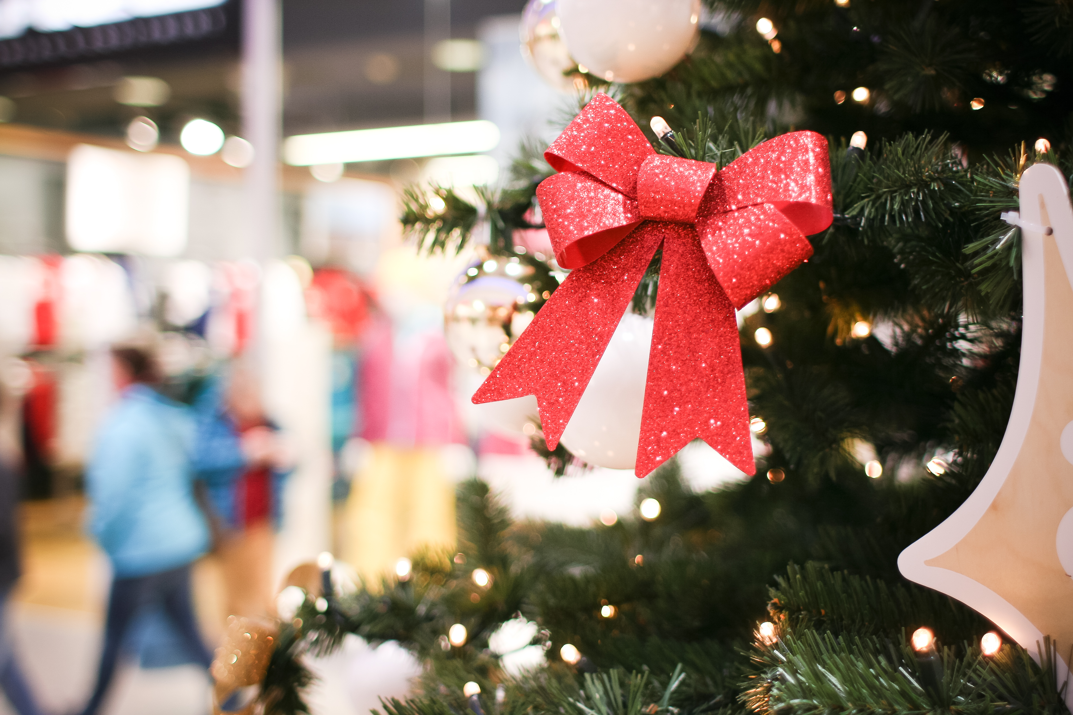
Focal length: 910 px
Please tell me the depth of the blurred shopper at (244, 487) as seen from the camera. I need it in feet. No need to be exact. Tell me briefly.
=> The depth of the blurred shopper at (244, 487) is 13 ft.
